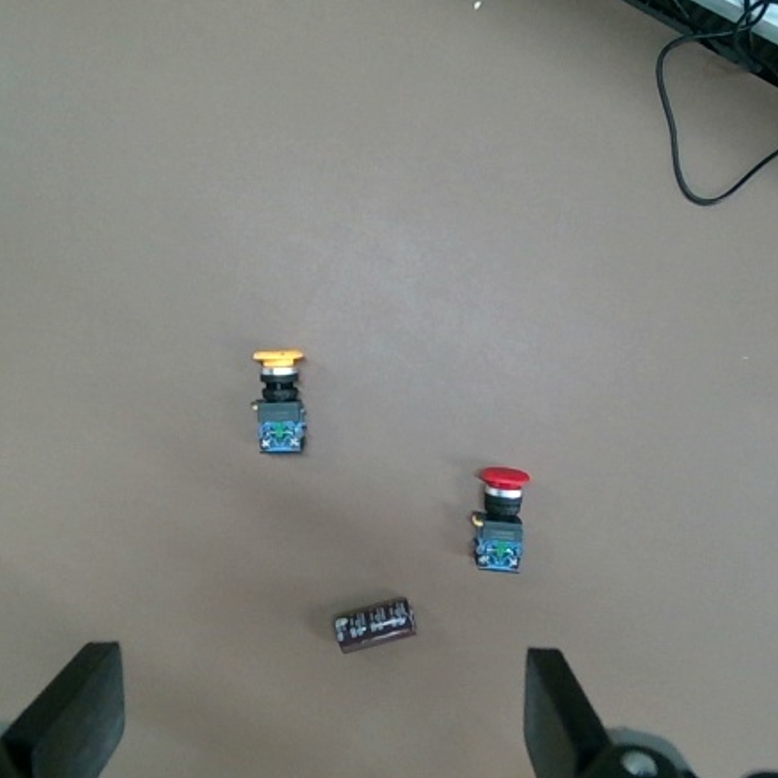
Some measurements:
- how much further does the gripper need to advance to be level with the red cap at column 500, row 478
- 37.7 cm
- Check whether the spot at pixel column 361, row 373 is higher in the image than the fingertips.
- yes
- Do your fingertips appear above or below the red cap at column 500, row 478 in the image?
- below
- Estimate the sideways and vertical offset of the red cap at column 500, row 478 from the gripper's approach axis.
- right by 11.2 cm / down by 3.5 cm
